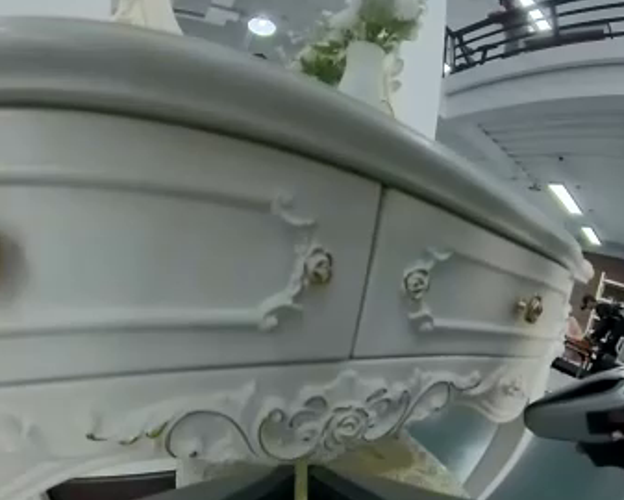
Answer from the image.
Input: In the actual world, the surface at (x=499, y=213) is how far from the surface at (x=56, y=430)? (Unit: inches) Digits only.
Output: 11.6
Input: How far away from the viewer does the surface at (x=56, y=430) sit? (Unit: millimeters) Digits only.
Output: 78
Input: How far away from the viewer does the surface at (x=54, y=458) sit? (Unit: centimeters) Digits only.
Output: 7.6
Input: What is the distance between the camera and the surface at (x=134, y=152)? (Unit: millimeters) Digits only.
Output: 97
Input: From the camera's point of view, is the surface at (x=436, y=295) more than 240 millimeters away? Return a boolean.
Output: False
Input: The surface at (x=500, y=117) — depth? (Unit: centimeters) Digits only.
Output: 234.7
